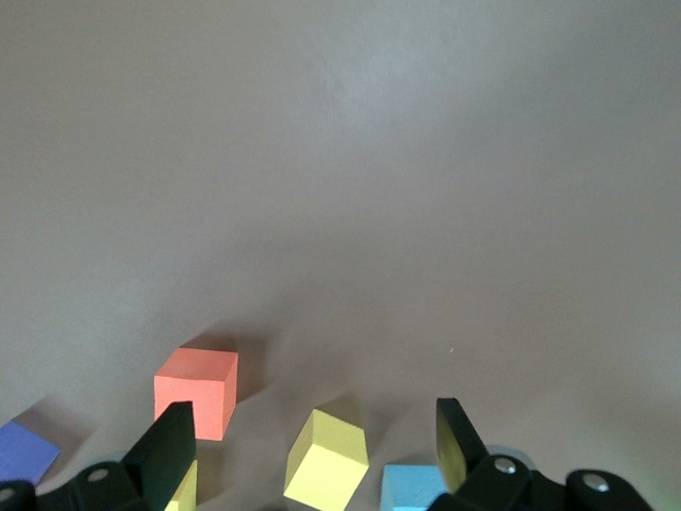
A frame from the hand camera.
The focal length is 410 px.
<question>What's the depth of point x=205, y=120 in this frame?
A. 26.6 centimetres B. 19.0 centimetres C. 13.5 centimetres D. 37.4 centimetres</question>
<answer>D.</answer>
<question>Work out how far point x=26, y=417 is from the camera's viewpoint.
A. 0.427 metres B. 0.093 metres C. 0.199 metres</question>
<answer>A.</answer>
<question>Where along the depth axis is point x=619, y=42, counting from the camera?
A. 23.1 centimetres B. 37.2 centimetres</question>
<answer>B.</answer>
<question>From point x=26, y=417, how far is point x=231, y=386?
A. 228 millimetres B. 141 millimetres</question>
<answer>A.</answer>
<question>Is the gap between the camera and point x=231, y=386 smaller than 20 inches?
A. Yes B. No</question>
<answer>A.</answer>
